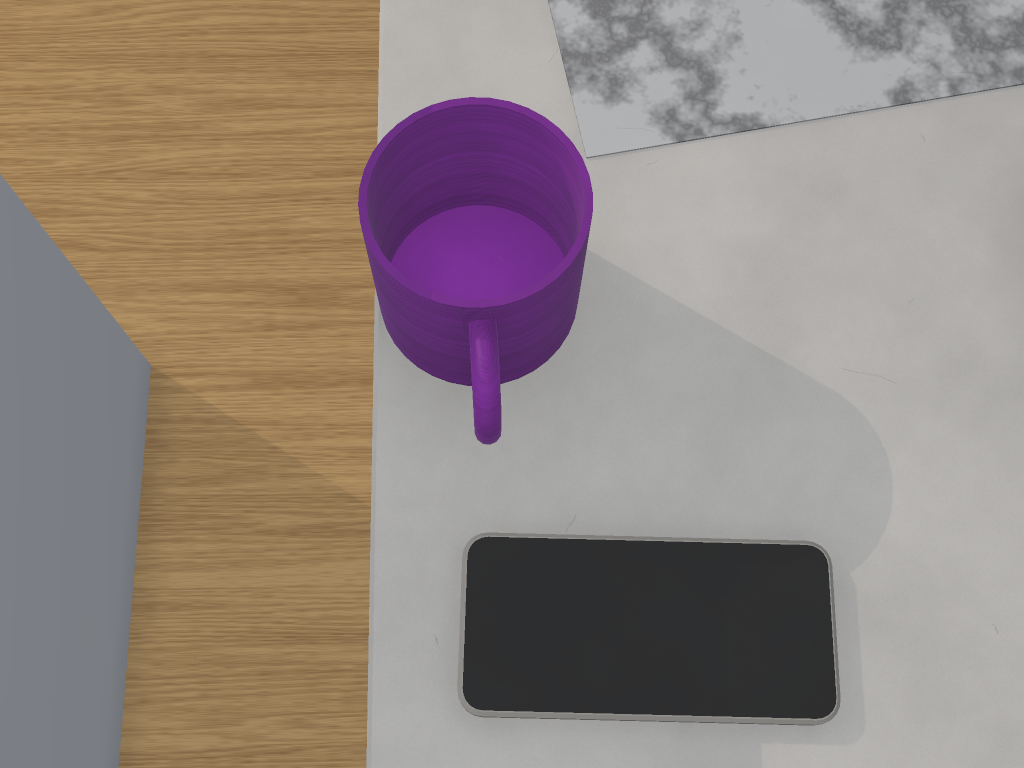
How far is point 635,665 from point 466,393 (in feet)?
0.416

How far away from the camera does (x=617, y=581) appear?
1.516ft

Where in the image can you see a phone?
[648,629]

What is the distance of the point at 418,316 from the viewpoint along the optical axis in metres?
0.439

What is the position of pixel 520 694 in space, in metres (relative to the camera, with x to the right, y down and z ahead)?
(0.003, 0.114, 0.448)

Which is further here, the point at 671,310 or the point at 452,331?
the point at 671,310

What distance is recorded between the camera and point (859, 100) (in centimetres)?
54.0

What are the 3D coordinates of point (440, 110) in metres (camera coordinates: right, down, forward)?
(-0.026, -0.099, 0.442)

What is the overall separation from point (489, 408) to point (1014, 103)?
29.2cm

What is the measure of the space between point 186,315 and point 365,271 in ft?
0.736

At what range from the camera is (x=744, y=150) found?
0.532 m

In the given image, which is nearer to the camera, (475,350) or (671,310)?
(475,350)

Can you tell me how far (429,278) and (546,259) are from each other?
0.163ft

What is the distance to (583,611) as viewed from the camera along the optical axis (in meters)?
0.458

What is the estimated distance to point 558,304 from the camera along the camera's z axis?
448 mm

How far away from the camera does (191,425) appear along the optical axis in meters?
1.442

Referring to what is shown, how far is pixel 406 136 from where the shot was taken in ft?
1.461

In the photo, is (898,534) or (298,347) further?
(298,347)
